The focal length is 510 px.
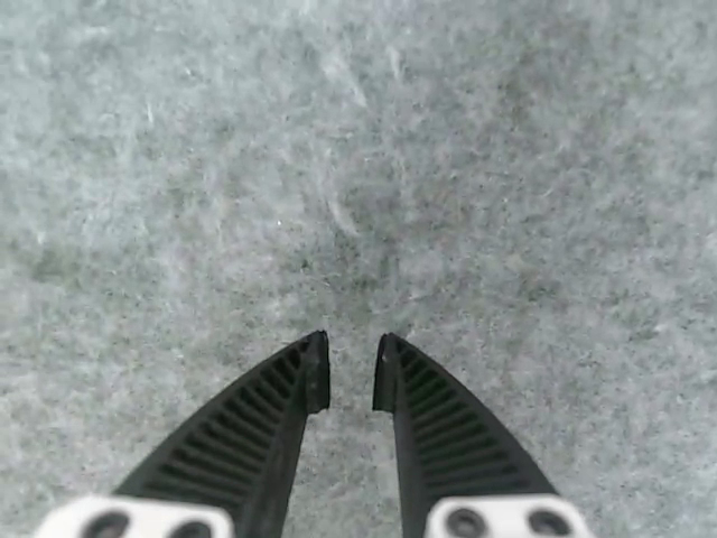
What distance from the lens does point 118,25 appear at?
0.132m

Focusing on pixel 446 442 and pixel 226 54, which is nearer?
pixel 446 442

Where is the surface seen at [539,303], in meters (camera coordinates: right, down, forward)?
(0.053, 0.011, 0.144)

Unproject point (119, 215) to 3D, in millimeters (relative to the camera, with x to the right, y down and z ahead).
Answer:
(-63, -13, 139)

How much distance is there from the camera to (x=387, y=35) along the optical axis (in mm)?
133

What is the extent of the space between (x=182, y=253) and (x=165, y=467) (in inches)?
2.72

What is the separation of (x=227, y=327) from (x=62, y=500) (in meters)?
0.072

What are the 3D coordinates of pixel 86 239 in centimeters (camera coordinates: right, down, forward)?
(-7.3, -0.7, 13.9)

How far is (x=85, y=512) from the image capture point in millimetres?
71

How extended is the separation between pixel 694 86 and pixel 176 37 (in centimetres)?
13.8

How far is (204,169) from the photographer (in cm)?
13.7

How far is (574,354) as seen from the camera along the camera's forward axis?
146 mm

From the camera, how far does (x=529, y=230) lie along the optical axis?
0.141 meters

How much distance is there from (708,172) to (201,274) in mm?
142

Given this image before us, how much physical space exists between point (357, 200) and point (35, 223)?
88 millimetres

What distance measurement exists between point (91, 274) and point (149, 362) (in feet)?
0.096

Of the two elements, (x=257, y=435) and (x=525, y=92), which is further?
(x=525, y=92)

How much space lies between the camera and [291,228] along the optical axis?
14.0cm

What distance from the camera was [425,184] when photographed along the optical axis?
13.9 centimetres

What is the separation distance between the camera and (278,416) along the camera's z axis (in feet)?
0.324

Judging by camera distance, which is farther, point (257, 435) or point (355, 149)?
point (355, 149)
